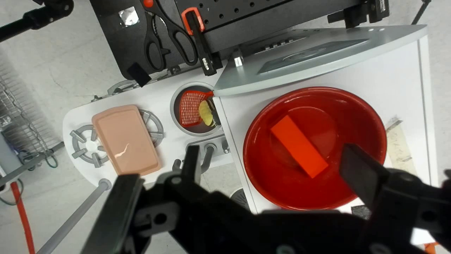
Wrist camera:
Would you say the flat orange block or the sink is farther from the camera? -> the sink
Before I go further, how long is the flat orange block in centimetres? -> ~8.9 cm
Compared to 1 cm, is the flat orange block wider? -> yes
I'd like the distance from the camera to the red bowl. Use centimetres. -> ~32.7 cm
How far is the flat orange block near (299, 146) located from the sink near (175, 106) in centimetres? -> ~48.7 cm
